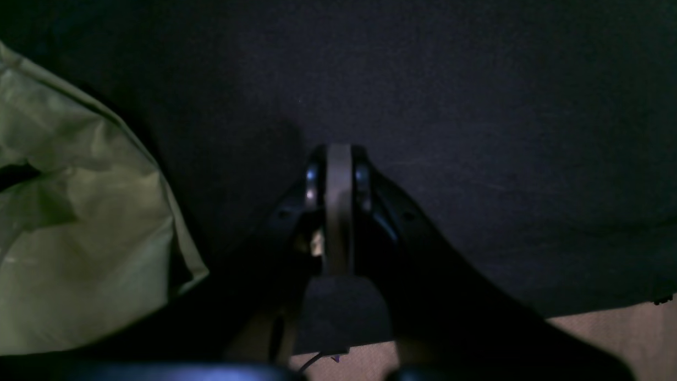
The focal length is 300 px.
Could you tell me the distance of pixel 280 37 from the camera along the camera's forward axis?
19.0 cm

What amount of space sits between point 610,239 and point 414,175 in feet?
0.43

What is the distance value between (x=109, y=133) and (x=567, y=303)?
316 mm

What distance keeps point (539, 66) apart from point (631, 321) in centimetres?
18.0

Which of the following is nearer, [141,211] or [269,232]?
[269,232]

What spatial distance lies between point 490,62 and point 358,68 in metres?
0.08

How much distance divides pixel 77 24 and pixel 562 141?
32.2cm

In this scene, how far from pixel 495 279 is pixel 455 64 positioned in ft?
0.46

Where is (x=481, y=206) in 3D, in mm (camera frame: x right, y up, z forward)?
(92, -10, 192)

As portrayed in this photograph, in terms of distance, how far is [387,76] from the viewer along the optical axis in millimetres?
187

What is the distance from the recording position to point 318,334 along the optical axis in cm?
21.5

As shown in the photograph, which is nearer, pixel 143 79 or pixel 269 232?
pixel 269 232

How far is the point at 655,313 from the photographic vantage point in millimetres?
193

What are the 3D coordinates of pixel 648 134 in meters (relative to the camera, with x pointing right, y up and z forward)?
(0.188, 0.034, 0.176)

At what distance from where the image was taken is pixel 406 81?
7.35 inches

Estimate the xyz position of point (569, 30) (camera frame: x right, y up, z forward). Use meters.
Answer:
(0.137, 0.095, 0.174)

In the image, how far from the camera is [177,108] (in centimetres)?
20.2

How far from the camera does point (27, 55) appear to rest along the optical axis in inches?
8.17

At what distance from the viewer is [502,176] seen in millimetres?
188

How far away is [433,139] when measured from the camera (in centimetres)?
19.0
